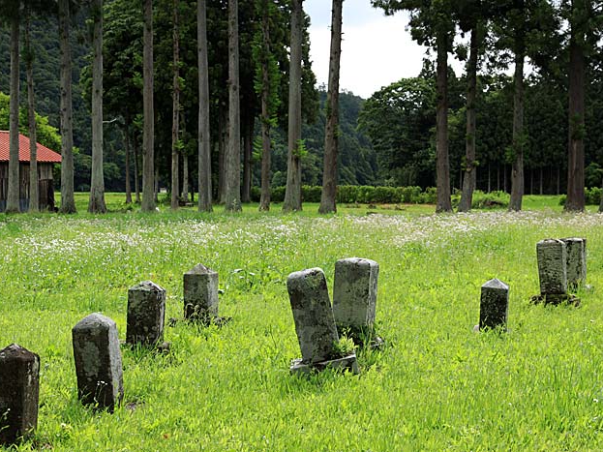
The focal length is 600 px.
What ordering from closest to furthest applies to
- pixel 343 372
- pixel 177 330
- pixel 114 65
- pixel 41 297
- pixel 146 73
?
pixel 343 372 → pixel 177 330 → pixel 41 297 → pixel 146 73 → pixel 114 65

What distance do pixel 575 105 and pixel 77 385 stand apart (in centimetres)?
2952

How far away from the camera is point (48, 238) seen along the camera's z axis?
1489cm

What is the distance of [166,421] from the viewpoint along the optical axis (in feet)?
14.7

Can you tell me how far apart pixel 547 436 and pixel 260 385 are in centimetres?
232

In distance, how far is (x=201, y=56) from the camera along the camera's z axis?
27.3 m

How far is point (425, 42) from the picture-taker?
30.6m

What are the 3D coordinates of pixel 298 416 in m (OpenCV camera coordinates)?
(-0.02, 1.45, 4.57)

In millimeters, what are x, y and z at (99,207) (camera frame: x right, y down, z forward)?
(-8858, -805, 26238)

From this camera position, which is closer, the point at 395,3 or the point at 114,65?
the point at 395,3

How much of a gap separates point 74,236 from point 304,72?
32773mm

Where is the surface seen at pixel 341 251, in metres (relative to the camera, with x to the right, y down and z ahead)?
(0.89, 0.57, 13.57)

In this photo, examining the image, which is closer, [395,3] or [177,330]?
[177,330]

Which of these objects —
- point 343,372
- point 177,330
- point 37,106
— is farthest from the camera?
point 37,106

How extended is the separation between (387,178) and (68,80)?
57.3 m

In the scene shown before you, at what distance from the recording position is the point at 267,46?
100ft

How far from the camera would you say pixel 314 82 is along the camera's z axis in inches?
1833

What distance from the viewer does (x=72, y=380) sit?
534 cm

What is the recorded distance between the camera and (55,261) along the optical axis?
38.8 ft

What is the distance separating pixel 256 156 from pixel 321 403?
2704cm

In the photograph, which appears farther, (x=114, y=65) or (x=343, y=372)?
(x=114, y=65)

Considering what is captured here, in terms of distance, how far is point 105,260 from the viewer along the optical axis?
11954mm

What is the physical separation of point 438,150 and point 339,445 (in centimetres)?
2728
